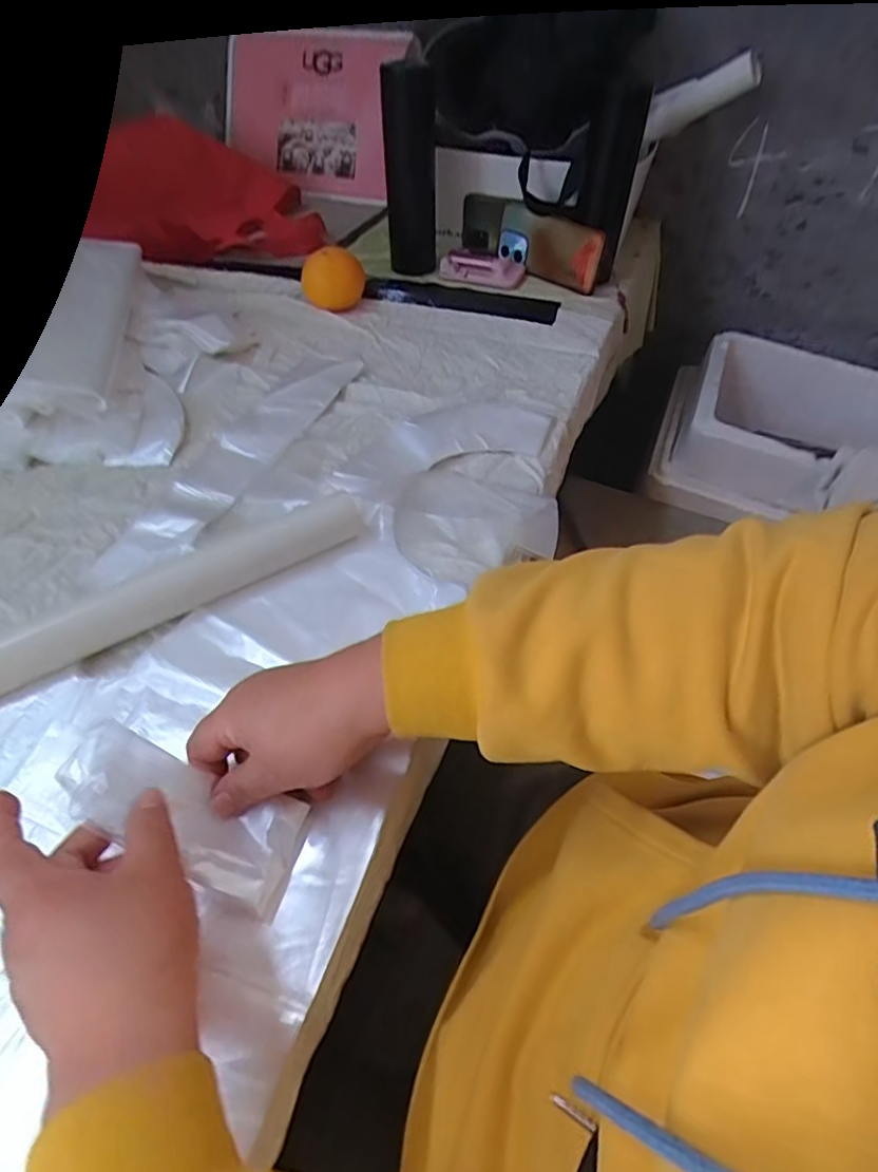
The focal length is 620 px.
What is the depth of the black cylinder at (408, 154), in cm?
77.4
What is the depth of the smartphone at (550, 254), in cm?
80.7
